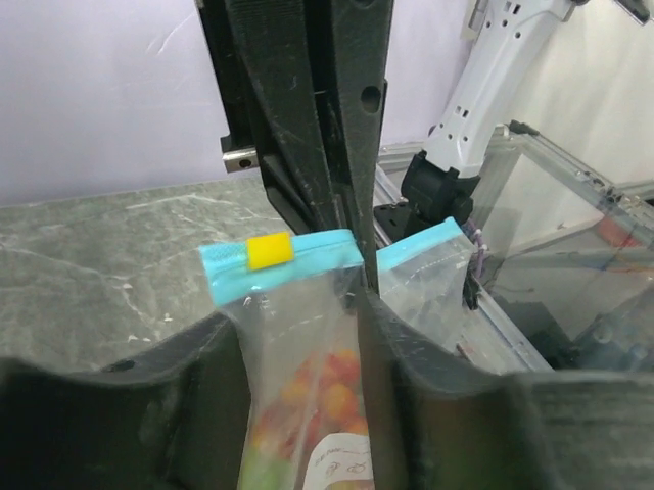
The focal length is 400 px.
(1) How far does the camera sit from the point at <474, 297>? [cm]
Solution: 51.7
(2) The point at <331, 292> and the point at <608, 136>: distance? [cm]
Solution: 157.2
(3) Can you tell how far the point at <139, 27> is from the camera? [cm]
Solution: 51.7
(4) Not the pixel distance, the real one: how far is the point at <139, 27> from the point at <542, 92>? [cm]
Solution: 100.7
